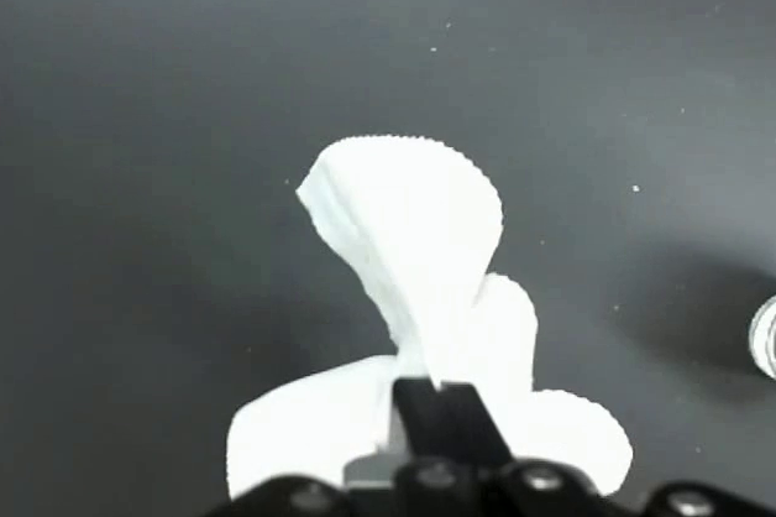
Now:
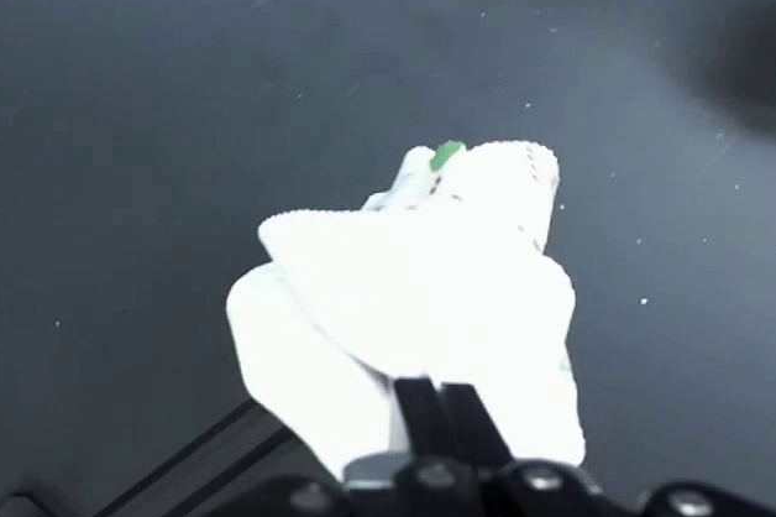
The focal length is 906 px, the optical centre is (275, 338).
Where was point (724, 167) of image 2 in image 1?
[687, 430]
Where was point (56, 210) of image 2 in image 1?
[2, 457]
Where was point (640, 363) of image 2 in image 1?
out of view
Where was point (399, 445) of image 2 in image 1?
moved
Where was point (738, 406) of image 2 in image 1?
out of view
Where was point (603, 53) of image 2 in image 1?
[563, 315]
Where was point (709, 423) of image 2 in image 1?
out of view
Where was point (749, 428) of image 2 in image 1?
out of view
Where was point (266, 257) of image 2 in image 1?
hidden
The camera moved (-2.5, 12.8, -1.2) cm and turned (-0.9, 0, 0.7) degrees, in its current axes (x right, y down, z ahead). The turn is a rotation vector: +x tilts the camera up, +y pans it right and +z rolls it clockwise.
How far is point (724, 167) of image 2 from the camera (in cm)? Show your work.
Match in image 1: (687, 430)
Lens distortion: small
Corrected for the turn = (687, 430) rotated by (0.9, 0, -0.7) degrees = (687, 411)
Parallax in y = 411 - 167 = 244 px
Pixels from centre = 411 - 338 = 73 px
Depth = (focal length * move down - pixels from centre * move ahead) / parallax = (906 * 12.8 - 73 * (-1.2)) / 244 = (11596.8 - (-87.6)) / 244 = 11684.4 / 244 = 47.9 cm
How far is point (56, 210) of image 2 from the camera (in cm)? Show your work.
Match in image 1: (2, 457)
Lens distortion: small
Corrected for the turn = (2, 457) rotated by (0.9, 0, -0.7) degrees = (4, 446)
Parallax in y = 446 - 210 = 236 px
Pixels from centre = 446 - 338 = 108 px
Depth = (focal length * move down - pixels from centre * move ahead) / parallax = (906 * 12.8 - 108 * (-1.2)) / 236 = (11596.8 - (-129.6)) / 236 = 11726.4 / 236 = 49.7 cm
